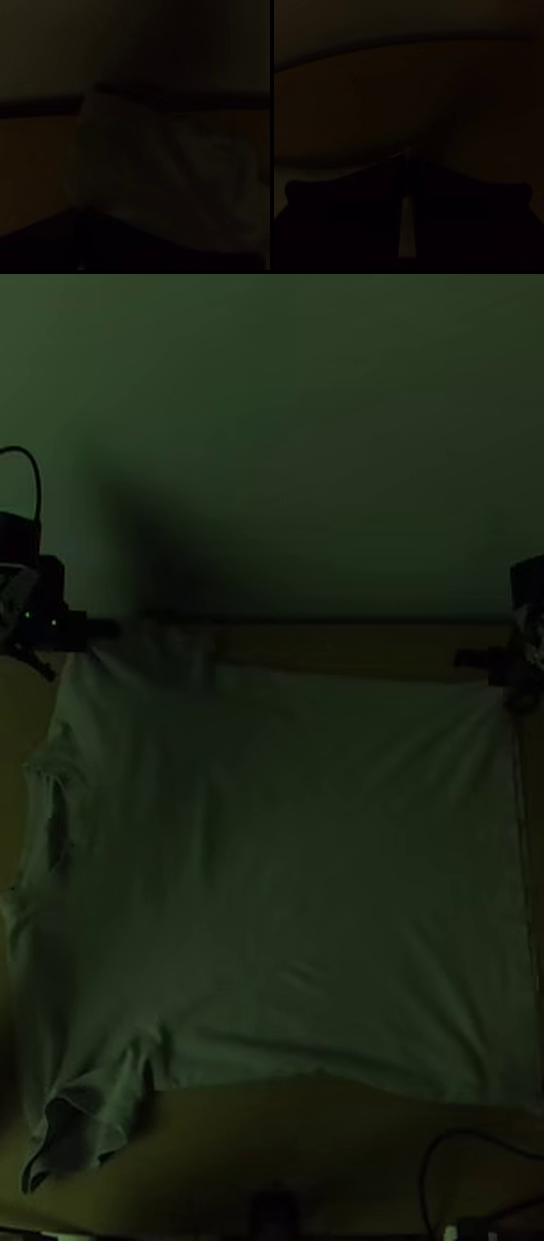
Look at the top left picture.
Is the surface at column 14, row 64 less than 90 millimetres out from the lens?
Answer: nope
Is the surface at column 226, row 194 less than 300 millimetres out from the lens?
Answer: yep
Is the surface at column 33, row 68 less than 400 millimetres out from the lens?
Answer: yep
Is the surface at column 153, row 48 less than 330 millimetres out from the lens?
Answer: yep
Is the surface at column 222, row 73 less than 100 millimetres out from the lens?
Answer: nope
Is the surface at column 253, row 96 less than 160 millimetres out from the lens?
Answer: nope
